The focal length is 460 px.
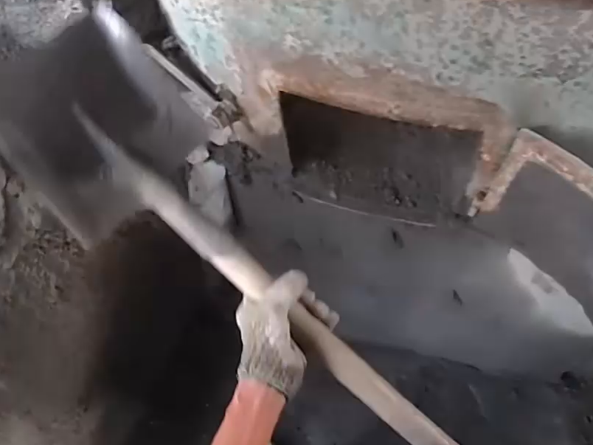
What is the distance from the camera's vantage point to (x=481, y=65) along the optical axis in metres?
0.548

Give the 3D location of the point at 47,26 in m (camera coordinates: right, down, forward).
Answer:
(-0.510, -0.407, 0.773)

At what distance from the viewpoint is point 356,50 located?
0.588 metres

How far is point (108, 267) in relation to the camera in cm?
97.7

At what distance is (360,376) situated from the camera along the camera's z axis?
48.1cm

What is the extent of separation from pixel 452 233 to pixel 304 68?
0.492 meters

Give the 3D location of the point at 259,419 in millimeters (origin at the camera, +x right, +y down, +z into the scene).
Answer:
(-35, 197, 421)

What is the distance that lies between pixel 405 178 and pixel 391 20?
447 millimetres

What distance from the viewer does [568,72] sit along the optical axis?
1.760 ft

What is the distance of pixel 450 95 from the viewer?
23.91 inches

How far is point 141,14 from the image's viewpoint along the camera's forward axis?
0.783 m

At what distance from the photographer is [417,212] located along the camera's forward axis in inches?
36.95

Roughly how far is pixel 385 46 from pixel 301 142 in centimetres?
40.5

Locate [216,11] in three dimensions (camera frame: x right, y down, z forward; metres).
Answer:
(-0.121, -0.332, 0.650)

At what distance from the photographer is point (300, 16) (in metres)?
0.571
